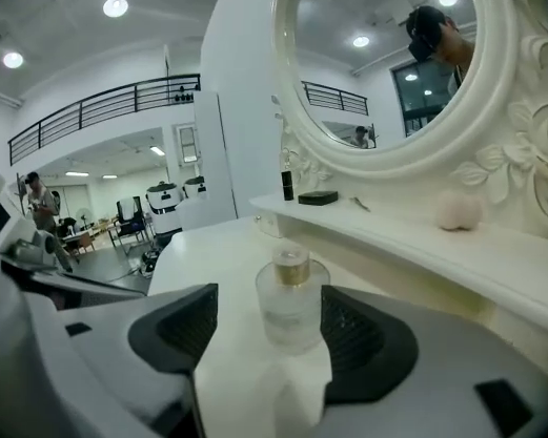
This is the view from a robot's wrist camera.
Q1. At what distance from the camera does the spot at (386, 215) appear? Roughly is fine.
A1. 20 cm

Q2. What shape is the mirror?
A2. Oval

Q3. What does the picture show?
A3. A gripper's two black-padded fingers are on either side of a clear jar with a gold-colored top on a white vanity table, with a mirror above and a workspace with people and robots behind.

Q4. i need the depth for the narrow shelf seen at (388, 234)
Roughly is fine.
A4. 15 cm

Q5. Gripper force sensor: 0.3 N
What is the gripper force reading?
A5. 0.3 N

